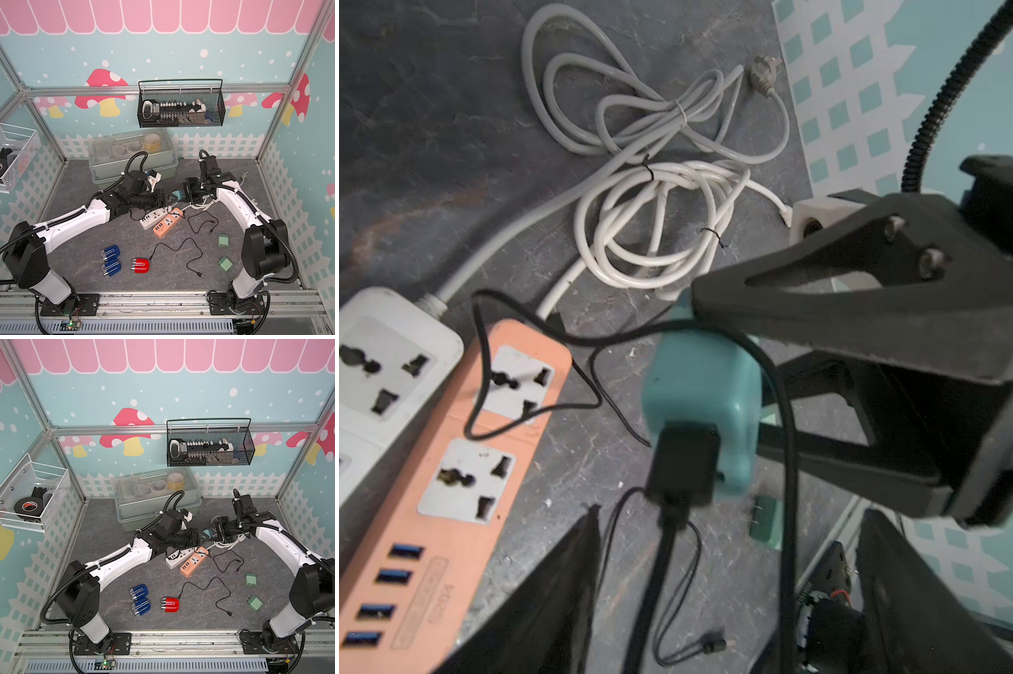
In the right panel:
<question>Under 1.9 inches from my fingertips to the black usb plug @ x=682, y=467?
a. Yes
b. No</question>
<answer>a</answer>
